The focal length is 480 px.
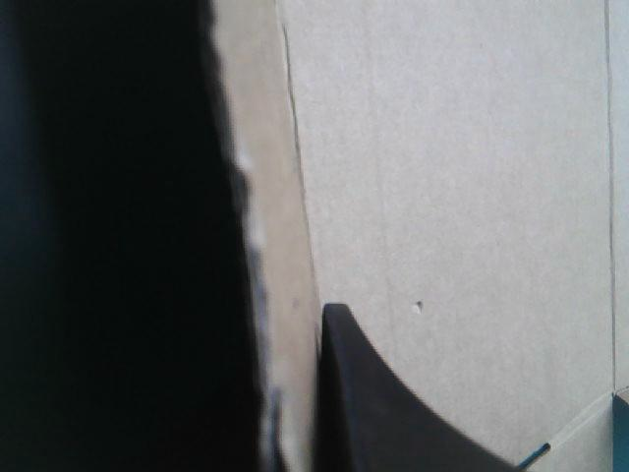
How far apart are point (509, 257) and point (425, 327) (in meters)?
0.053

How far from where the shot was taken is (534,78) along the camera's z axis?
0.203 meters

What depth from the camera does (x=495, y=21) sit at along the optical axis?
188 mm

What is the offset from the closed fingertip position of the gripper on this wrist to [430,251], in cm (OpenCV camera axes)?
(4.2, -1.7, 5.7)

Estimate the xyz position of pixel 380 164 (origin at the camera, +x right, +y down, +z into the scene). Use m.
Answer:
(0.023, -0.016, 0.161)

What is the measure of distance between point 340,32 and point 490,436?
17.0 cm

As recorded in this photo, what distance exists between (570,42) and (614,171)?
0.070m

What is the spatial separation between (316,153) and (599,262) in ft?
0.566

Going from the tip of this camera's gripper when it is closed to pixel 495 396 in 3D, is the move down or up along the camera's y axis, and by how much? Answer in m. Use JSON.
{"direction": "down", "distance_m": 0.045}

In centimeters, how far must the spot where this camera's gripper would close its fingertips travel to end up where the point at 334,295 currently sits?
3.5

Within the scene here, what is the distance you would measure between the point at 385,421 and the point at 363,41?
0.119 m

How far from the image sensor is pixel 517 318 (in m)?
0.208

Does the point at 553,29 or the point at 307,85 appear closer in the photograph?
the point at 307,85

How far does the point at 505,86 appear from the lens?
0.636 feet

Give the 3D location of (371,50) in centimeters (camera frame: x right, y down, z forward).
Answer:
(2.0, -5.2, 15.6)

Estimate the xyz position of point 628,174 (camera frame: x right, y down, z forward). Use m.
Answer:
(0.161, -0.019, 0.250)

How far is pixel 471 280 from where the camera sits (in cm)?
19.0

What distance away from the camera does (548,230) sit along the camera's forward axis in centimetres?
21.6

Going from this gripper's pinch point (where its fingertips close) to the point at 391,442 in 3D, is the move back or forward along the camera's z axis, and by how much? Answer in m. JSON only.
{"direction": "back", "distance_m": 0.056}

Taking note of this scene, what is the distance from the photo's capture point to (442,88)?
0.574 feet

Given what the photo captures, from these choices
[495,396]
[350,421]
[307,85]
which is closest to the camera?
[350,421]

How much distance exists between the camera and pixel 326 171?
5.87 inches

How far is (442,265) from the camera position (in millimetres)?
181

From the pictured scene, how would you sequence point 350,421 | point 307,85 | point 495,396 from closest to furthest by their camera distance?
point 350,421
point 307,85
point 495,396

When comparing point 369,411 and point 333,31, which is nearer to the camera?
point 369,411

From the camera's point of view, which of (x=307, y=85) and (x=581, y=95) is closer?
(x=307, y=85)

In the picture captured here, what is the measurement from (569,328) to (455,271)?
86mm
